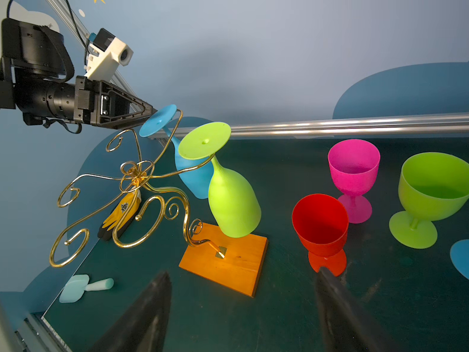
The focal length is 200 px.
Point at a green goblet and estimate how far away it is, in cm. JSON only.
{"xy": [439, 182], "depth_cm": 33.1}
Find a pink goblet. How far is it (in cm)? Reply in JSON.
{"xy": [353, 155], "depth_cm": 40.7}
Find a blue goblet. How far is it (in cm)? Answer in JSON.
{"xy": [196, 179], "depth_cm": 40.0}
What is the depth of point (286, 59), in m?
0.527
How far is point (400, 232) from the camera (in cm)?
40.7
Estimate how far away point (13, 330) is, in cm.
62.0
